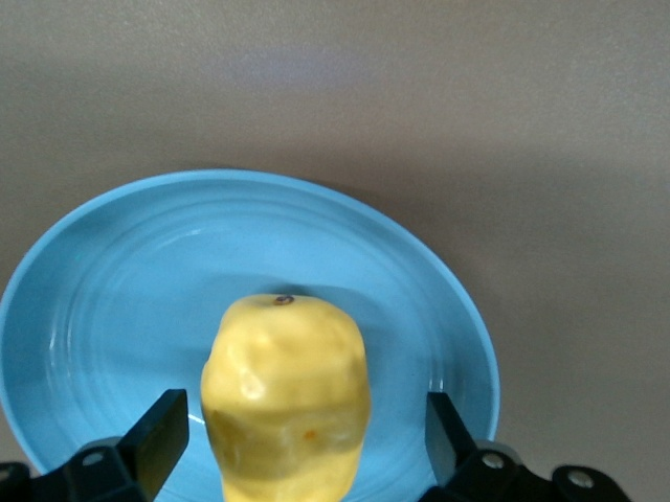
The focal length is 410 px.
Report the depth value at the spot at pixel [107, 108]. ~144 mm
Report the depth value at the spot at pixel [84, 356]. ~171 mm
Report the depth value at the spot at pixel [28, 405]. ~168 mm
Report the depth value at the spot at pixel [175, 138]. ~147 mm
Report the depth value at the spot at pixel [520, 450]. ~195 mm
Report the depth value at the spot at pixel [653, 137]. ~143 mm
